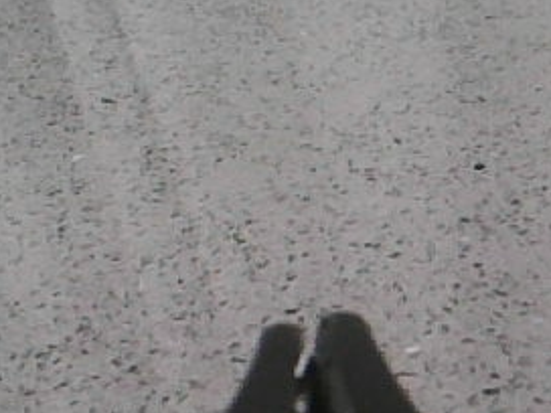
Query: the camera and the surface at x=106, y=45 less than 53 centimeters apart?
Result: Yep.
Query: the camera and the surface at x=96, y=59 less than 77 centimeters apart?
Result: Yep.
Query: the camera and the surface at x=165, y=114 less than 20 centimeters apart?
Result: Nope.
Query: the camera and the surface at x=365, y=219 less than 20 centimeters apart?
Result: Nope.
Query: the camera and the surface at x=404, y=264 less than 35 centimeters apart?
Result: Yep.
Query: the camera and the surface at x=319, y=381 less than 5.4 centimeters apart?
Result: Nope.
